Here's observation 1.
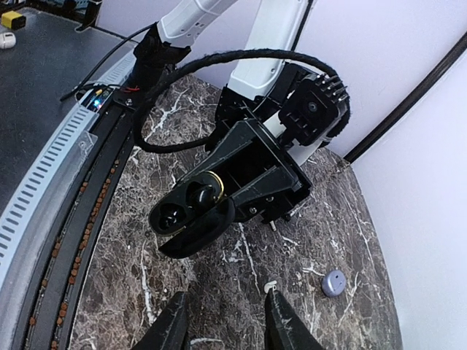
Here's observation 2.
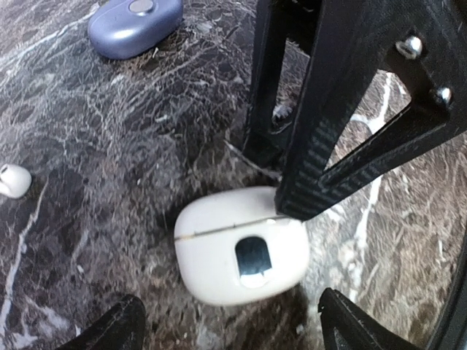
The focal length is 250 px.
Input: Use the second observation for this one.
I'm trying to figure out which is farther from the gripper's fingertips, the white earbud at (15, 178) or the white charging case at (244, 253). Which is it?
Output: the white earbud
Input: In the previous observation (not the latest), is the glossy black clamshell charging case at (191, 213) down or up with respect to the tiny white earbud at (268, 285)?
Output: up
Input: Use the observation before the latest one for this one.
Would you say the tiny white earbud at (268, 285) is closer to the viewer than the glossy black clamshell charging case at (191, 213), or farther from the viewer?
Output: farther
